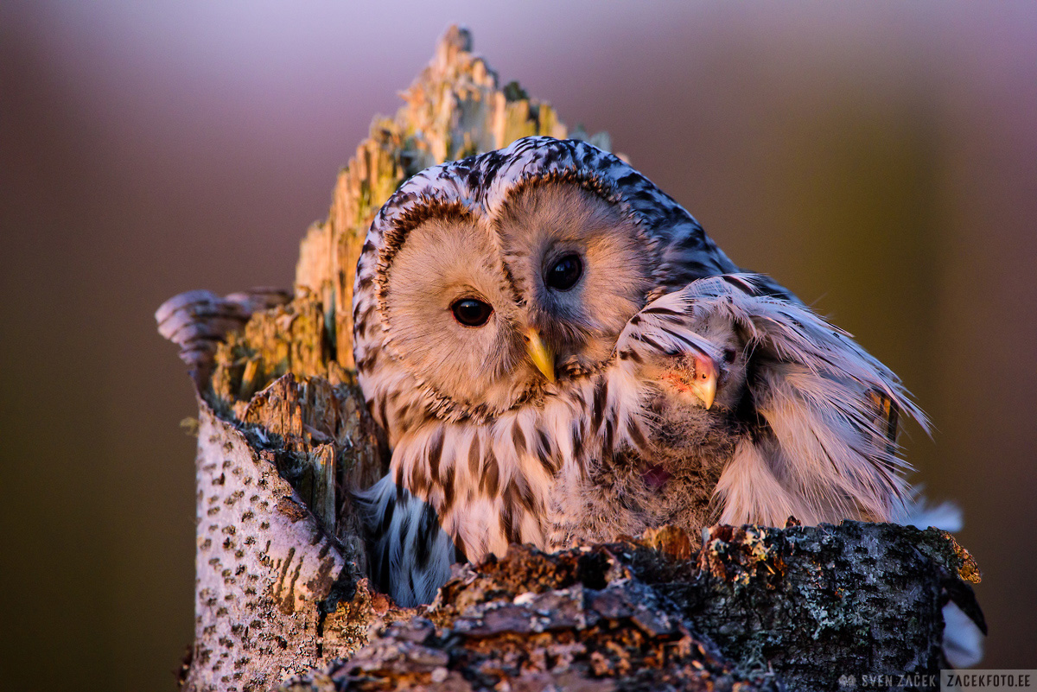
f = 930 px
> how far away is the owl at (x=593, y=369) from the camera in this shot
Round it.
Depth: 45 cm.
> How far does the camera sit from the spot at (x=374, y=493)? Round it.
It's roughly 48 cm from the lens.
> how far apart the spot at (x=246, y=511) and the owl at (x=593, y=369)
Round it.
I get 17 cm.
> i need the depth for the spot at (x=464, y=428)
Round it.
It's roughly 47 cm from the lens.
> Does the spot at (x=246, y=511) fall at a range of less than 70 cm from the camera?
Yep
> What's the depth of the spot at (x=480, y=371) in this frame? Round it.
It's 45 cm away.
